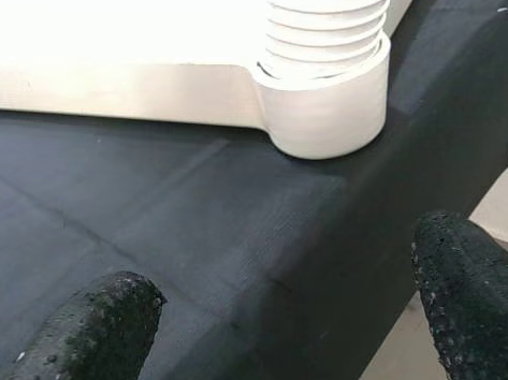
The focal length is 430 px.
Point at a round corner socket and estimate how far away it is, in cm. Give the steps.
Pixel: (324, 117)
Edge pixels: (263, 119), (387, 89)
Span in the image = sqrt((387 - 263)**2 + (119 - 89)**2) = 128 px
Physical span ~ 5.3 cm
Depth = focal length * physical span / span in the image = 430 * 5.3 / 128 = 17.8 cm
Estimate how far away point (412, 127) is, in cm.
19.9
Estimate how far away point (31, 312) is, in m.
0.164
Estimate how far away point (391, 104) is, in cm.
20.2
